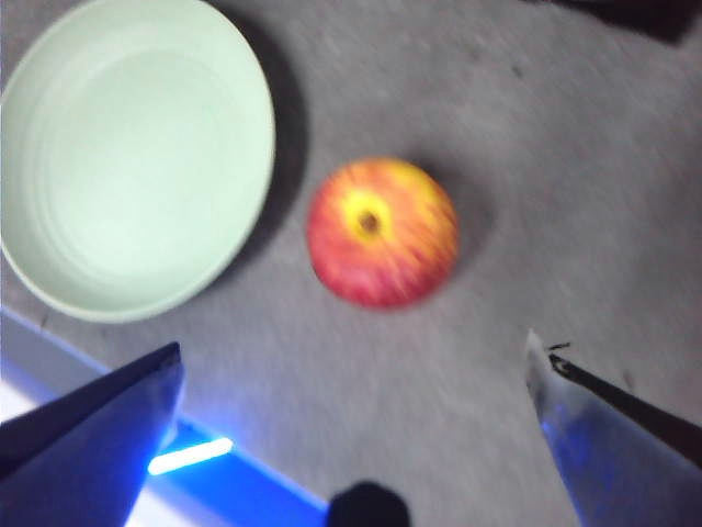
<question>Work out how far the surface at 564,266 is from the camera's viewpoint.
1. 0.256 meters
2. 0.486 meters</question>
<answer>1.</answer>
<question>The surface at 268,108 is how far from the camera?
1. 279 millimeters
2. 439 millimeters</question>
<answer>1.</answer>
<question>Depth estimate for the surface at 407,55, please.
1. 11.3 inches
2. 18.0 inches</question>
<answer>1.</answer>
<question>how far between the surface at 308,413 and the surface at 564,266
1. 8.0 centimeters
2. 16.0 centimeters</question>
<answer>2.</answer>
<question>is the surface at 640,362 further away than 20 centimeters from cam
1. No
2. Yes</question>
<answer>2.</answer>
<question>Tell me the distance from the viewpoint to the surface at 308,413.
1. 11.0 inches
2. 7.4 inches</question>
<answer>1.</answer>
